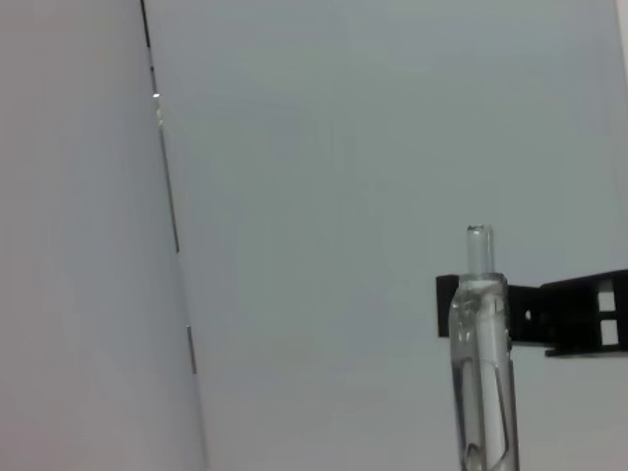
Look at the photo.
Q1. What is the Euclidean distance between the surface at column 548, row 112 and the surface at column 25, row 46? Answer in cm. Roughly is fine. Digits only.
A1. 40

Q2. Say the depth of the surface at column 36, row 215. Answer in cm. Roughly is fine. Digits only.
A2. 60

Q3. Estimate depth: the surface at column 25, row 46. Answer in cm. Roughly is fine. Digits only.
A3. 61

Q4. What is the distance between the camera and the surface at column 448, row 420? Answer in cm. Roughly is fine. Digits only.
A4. 72

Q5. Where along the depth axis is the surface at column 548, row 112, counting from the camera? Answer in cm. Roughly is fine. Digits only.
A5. 67

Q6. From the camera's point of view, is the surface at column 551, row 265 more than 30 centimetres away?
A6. yes

